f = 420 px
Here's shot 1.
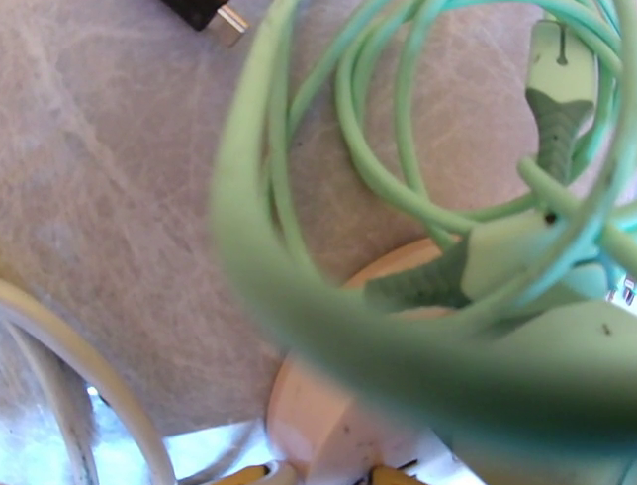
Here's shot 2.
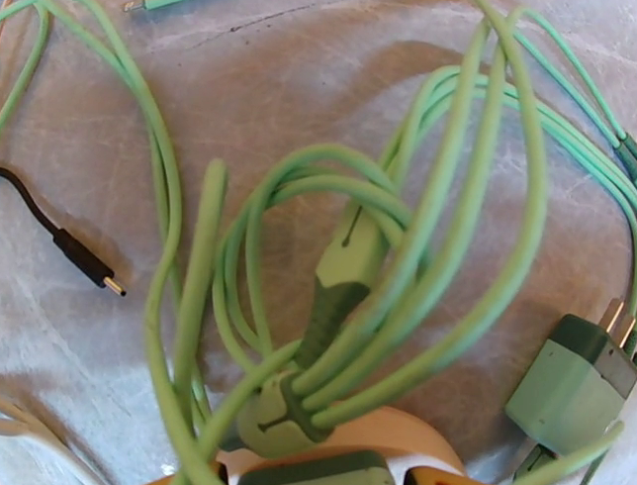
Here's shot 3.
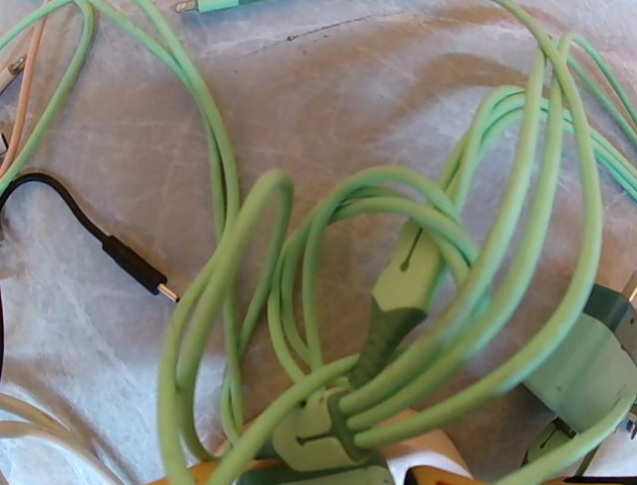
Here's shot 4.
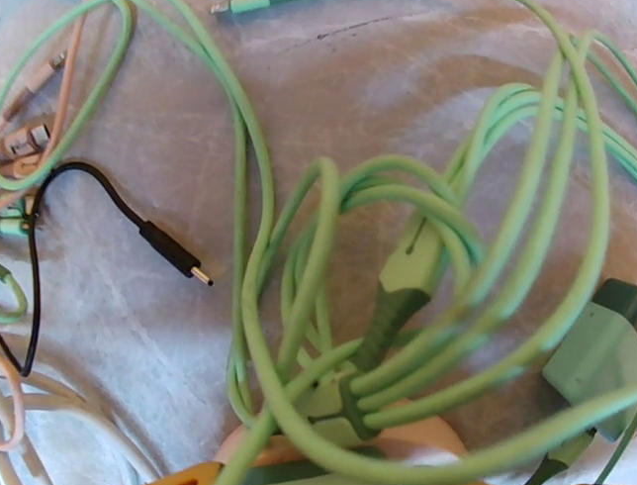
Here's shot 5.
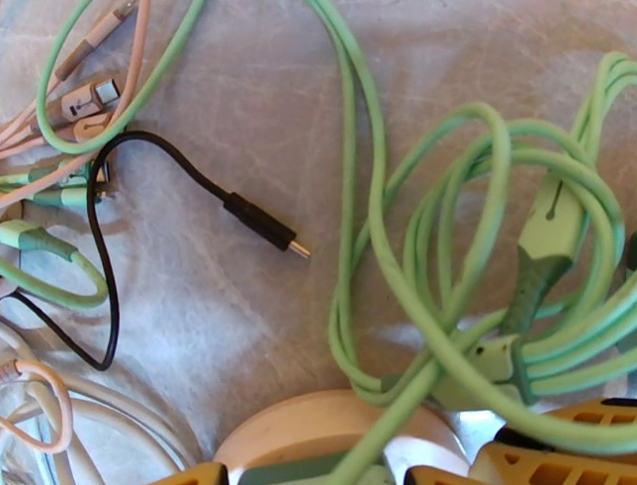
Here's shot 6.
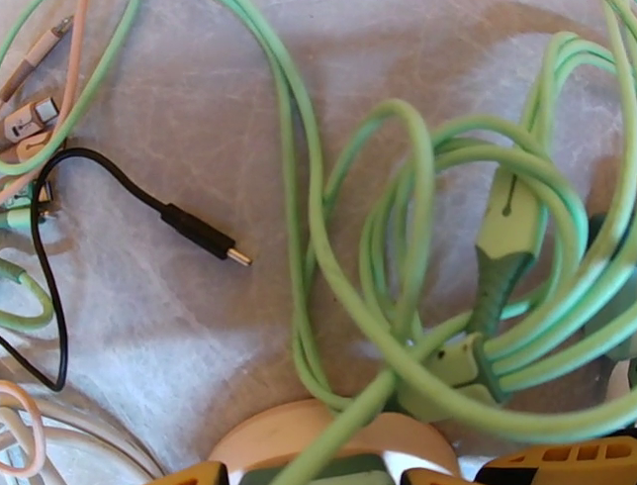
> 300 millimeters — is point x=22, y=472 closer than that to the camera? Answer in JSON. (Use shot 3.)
{"estimate": true}
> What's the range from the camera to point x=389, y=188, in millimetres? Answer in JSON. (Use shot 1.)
{"estimate_mm": 84}
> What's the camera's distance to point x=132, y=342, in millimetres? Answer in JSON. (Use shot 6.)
{"estimate_mm": 126}
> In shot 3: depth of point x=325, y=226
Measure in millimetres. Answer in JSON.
{"estimate_mm": 123}
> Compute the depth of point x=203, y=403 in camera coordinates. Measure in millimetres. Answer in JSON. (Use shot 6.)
{"estimate_mm": 129}
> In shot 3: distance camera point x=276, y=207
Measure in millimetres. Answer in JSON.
{"estimate_mm": 123}
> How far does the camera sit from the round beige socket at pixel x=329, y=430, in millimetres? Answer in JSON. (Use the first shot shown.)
{"estimate_mm": 76}
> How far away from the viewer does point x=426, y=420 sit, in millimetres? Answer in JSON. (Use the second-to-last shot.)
{"estimate_mm": 124}
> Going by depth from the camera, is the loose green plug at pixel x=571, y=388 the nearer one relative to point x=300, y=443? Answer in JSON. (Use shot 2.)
{"estimate": false}
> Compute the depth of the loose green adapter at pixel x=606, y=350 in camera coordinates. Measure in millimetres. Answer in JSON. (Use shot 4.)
{"estimate_mm": 104}
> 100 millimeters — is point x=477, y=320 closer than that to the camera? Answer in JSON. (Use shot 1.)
{"estimate": true}
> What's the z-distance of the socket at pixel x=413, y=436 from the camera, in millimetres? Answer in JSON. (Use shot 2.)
{"estimate_mm": 112}
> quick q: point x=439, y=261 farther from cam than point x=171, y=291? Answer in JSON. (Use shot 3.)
{"estimate": false}
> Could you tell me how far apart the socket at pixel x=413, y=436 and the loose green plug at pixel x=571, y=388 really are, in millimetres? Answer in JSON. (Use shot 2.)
{"estimate_mm": 57}
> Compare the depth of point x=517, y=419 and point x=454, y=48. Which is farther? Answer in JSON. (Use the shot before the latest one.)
{"estimate": "point x=454, y=48"}
